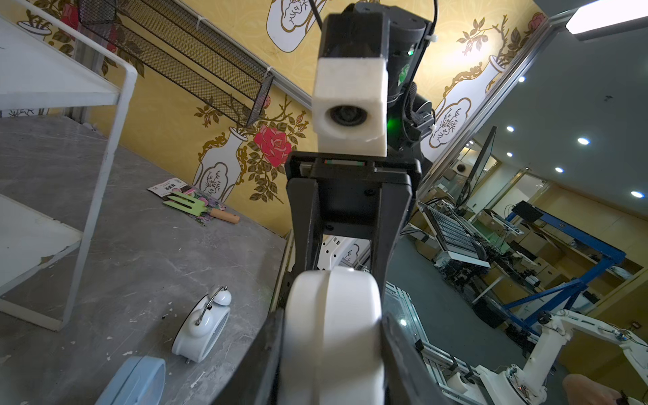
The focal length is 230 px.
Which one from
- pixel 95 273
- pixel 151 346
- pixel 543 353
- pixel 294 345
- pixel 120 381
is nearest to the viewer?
pixel 294 345

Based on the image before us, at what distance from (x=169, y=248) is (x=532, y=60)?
1.06 metres

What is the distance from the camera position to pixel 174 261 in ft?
1.59

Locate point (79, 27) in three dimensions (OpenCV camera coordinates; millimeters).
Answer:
(-643, -412, 588)

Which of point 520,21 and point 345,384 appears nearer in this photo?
point 345,384

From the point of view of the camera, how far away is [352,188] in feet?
0.52

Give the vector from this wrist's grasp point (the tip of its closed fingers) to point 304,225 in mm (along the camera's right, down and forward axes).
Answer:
(-14, -33, 50)

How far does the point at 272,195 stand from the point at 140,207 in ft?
1.20

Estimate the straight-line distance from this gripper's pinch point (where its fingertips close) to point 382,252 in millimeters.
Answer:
55

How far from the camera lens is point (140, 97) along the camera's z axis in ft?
2.26

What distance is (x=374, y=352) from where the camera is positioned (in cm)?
7.9

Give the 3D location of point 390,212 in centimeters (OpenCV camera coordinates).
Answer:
(4.1, 0.9, 14.4)

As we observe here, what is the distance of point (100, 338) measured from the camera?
1.071ft

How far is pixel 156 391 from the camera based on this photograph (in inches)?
11.41

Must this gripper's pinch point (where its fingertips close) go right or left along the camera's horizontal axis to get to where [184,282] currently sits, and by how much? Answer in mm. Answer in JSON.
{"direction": "left", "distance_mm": 288}

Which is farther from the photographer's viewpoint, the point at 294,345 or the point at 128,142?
the point at 128,142

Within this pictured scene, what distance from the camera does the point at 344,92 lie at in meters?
0.10

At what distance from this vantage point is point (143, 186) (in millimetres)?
594

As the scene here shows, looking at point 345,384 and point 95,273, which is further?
point 95,273

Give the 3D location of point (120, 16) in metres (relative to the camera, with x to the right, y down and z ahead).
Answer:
(-0.556, -0.455, 0.609)

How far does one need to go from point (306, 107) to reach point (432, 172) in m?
0.46

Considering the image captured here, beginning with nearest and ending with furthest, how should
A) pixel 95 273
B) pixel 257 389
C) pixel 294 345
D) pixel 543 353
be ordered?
1. pixel 257 389
2. pixel 294 345
3. pixel 95 273
4. pixel 543 353

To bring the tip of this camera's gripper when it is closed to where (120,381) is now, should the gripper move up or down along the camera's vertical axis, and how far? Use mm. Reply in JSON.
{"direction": "down", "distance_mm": 137}

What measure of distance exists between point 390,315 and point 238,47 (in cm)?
71.9

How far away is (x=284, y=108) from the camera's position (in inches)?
27.82

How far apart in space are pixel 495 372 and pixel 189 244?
3.390 ft

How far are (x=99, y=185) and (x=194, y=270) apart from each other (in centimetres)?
30.9
